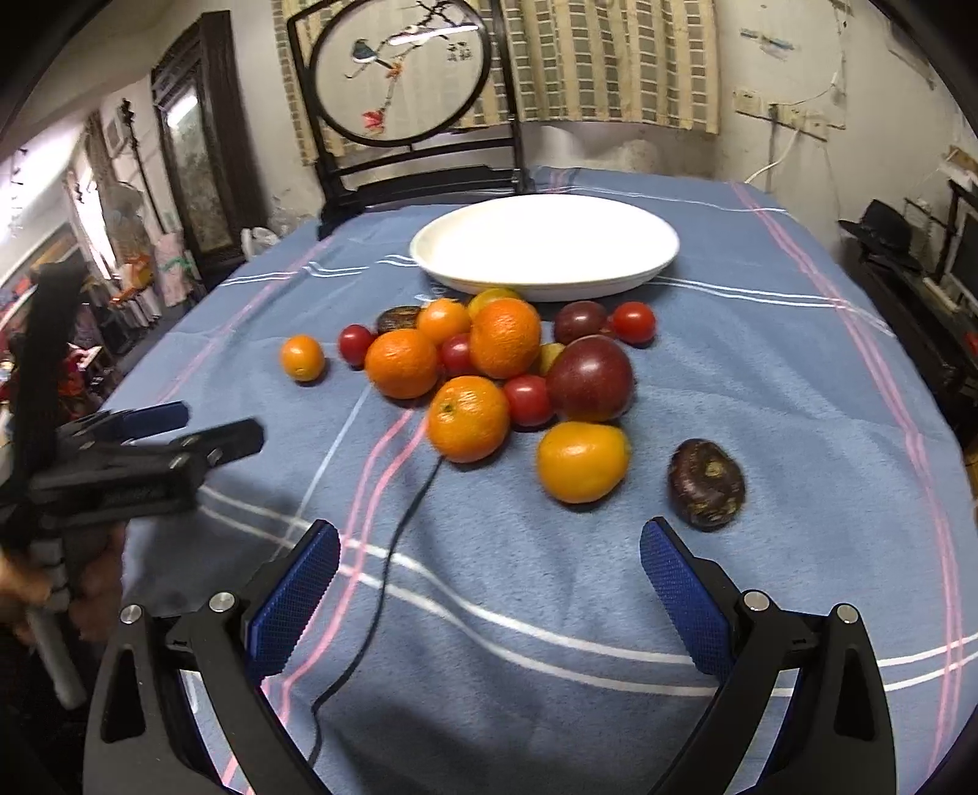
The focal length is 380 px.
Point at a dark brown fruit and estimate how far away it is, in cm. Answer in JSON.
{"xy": [706, 484], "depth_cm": 14.2}
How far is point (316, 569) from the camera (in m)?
0.088
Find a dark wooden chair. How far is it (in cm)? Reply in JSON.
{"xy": [404, 123], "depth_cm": 89.3}
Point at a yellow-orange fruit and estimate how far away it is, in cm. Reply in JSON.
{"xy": [581, 460], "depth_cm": 15.1}
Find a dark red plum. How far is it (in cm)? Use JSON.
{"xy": [588, 380], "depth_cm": 15.2}
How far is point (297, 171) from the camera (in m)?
1.208
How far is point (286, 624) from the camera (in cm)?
6.8
